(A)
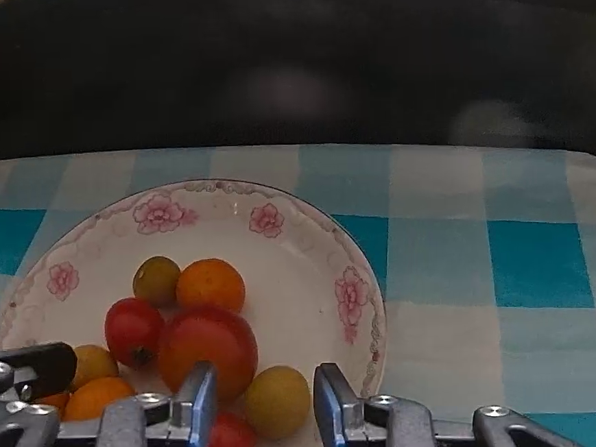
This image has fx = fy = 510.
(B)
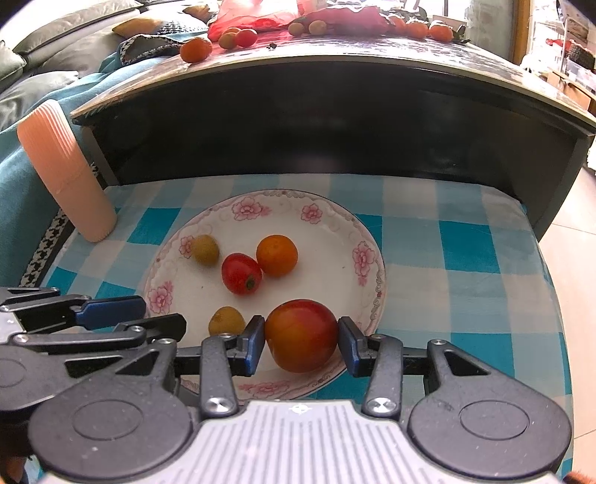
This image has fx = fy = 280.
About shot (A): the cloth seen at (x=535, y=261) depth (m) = 0.244
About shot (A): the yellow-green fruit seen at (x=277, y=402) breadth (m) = 0.029
